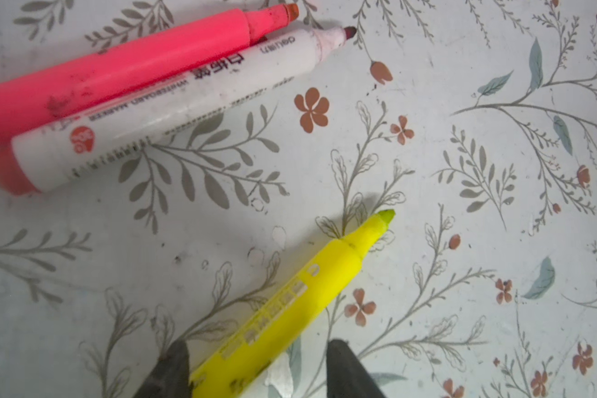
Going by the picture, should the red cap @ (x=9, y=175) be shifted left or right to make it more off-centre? left
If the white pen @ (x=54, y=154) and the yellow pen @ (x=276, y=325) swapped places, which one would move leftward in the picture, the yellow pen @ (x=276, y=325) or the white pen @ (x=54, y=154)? the yellow pen
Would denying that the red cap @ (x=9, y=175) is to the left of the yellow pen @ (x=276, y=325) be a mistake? yes
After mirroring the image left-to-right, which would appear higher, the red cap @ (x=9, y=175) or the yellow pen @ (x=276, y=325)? the red cap
